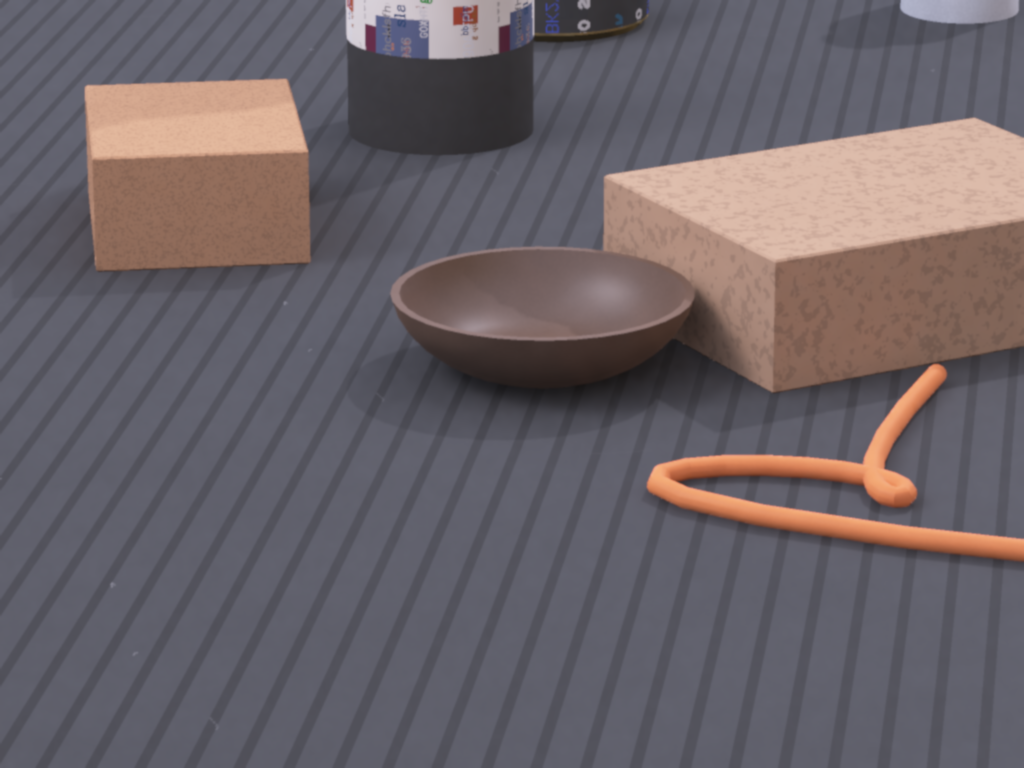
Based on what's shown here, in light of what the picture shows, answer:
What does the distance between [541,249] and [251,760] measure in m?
0.383

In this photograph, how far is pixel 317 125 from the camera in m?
1.713

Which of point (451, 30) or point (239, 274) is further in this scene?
point (451, 30)

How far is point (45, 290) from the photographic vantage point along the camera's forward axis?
4.939 ft

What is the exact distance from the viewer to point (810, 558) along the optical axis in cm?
125.5

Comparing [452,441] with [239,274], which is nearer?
[452,441]

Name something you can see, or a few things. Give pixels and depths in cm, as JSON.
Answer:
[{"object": "bowl", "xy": [544, 309], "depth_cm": 145.6}]

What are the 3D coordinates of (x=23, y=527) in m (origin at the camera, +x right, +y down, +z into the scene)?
(-0.150, 0.044, 1.281)

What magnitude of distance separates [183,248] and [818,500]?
0.323 metres

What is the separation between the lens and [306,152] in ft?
4.987

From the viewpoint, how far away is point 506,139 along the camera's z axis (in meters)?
1.681

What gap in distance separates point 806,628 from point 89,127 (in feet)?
1.494

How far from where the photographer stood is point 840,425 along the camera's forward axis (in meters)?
1.367

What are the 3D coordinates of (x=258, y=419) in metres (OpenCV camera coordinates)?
(-0.084, 0.012, 1.374)

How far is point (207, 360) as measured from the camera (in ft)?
4.695

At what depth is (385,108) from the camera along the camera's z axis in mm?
1672

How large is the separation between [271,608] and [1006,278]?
13.21 inches

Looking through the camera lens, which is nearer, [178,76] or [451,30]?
[451,30]
